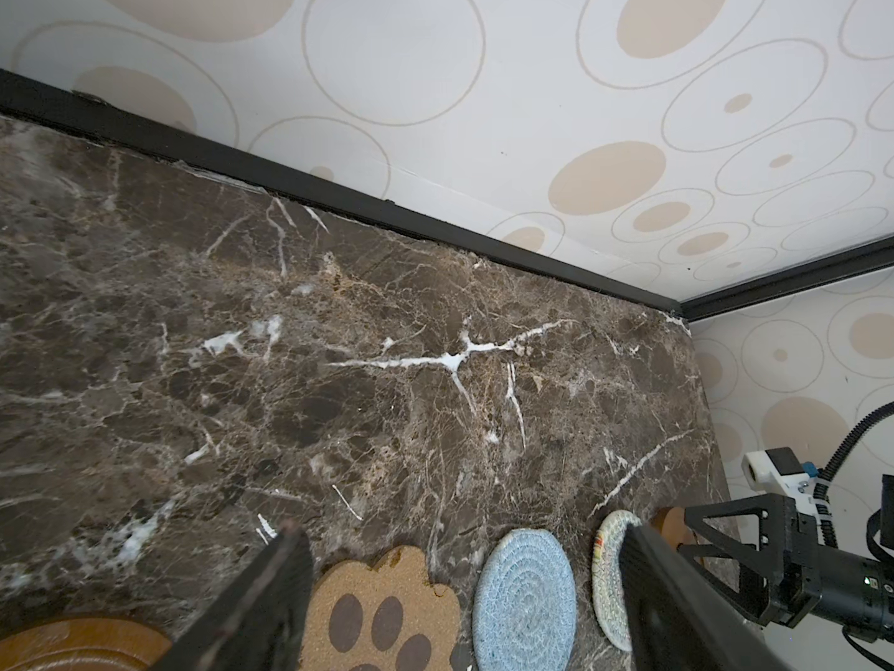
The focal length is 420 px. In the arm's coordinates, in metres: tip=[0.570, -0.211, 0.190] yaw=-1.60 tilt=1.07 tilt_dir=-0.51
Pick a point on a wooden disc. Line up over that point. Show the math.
Wooden disc: pixel (75, 650)
Where the gripper would land: (241, 535)
Error right in the image ≈ -0.055 m
Error up in the image ≈ -0.036 m
Image right, in the arm's axes = (cos(yaw), sin(yaw)) = (cos(-1.60), sin(-1.60)) = (-0.029, -1.000)
Image up, in the arm's axes = (-sin(yaw), cos(yaw)) = (1.000, -0.029)
Move = error right · image right + error up · image up = -0.055 · (-0.029, -1.000) + (-0.036) · (1.000, -0.029) = (-0.034, 0.056) m
Goal = tip + move = (0.570, -0.211) + (-0.034, 0.056) = (0.536, -0.155) m
Distance to move = √((-0.034)² + 0.056²) = 0.066 m
Lined up before the move (within 0.02 m)? 0.066 ≥ 0.02, so no
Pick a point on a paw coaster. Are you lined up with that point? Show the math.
Paw coaster: pixel (382, 619)
Where the gripper would land: (241, 535)
Error right in the image ≈ 0.081 m
Error up in the image ≈ -0.043 m
Image right, in the arm's axes = (cos(yaw), sin(yaw)) = (cos(-1.60), sin(-1.60)) = (-0.029, -1.000)
Image up, in the arm's axes = (-sin(yaw), cos(yaw)) = (1.000, -0.029)
Move = error right · image right + error up · image up = 0.081 · (-0.029, -1.000) + (-0.043) · (1.000, -0.029) = (-0.045, -0.080) m
Goal = tip + move = (0.570, -0.211) + (-0.045, -0.080) = (0.525, -0.291) m
Distance to move = √((-0.045)² + (-0.080)²) = 0.092 m
Lined up (within 0.02 m)? 0.092 ≥ 0.02, so no
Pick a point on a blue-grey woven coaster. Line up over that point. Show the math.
Blue-grey woven coaster: pixel (523, 606)
Where the gripper would land: (241, 535)
Error right in the image ≈ 0.199 m
Error up in the image ≈ -0.049 m
Image right, in the arm's axes = (cos(yaw), sin(yaw)) = (cos(-1.60), sin(-1.60)) = (-0.029, -1.000)
Image up, in the arm's axes = (-sin(yaw), cos(yaw)) = (1.000, -0.029)
Move = error right · image right + error up · image up = 0.199 · (-0.029, -1.000) + (-0.049) · (1.000, -0.029) = (-0.055, -0.198) m
Goal = tip + move = (0.570, -0.211) + (-0.055, -0.198) = (0.515, -0.409) m
Distance to move = √((-0.055)² + (-0.198)²) = 0.205 m
Lined up before the move (within 0.02 m)? 0.205 ≥ 0.02, so no
